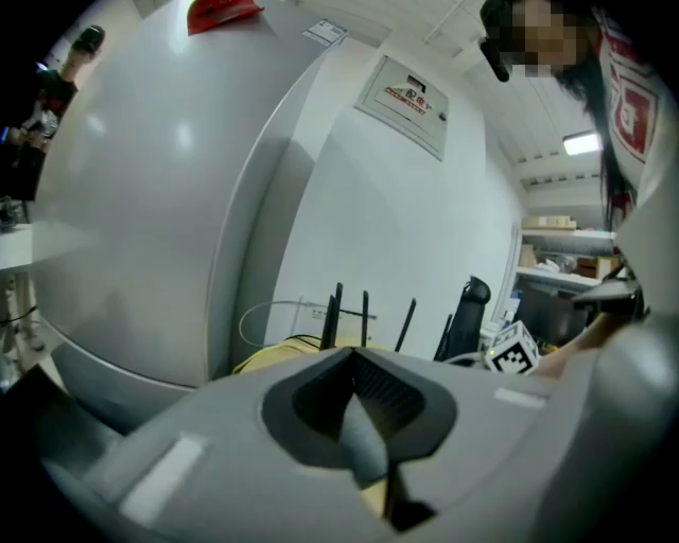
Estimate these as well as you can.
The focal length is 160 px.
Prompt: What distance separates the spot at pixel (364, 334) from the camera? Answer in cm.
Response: 29.1 cm

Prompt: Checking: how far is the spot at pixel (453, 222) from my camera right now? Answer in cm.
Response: 62.8 cm

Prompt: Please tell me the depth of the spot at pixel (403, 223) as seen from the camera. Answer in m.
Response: 0.567 m

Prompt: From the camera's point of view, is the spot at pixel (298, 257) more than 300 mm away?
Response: yes

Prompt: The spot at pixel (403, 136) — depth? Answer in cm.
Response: 51.0 cm

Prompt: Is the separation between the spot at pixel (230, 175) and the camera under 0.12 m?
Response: no

